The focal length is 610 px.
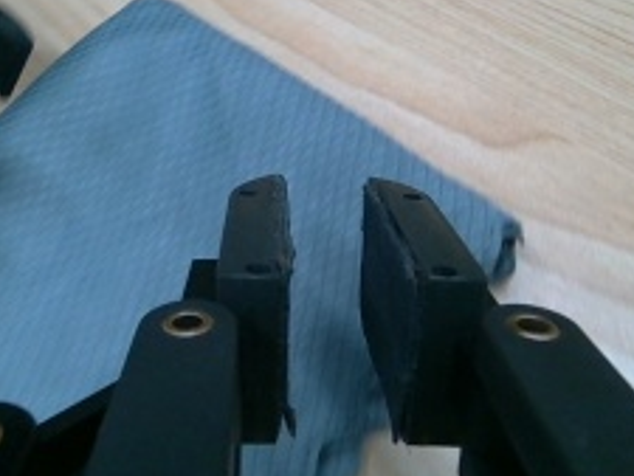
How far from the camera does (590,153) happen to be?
153mm

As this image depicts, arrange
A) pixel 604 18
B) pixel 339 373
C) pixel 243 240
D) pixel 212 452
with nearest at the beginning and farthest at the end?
1. pixel 212 452
2. pixel 243 240
3. pixel 339 373
4. pixel 604 18

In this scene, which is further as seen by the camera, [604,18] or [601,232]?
[604,18]

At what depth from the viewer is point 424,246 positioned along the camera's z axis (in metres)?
0.083

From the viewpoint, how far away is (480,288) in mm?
76

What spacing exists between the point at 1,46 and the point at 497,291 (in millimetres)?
134

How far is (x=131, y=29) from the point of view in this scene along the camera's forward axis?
0.531 feet

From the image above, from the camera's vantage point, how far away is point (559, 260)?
13.9 cm

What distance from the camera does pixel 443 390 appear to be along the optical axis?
0.261ft

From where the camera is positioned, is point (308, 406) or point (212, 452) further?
point (308, 406)

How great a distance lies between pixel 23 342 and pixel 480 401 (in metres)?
0.092

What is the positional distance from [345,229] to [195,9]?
0.102 metres

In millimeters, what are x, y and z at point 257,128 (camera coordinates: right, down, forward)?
(-15, -27, 149)

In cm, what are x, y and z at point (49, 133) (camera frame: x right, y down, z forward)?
(-6.9, -2.7, 15.1)

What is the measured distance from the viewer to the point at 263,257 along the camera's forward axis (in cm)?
7.9

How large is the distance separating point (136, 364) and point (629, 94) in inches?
5.84

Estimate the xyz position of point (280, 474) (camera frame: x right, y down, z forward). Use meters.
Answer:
(-0.007, 0.044, 0.116)

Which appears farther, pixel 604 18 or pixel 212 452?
pixel 604 18

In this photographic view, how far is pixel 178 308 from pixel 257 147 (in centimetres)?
7.9

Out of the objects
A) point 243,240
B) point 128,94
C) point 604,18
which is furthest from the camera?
point 604,18

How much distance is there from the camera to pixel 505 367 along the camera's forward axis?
0.068 m

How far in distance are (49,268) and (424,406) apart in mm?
98

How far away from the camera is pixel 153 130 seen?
0.499 feet
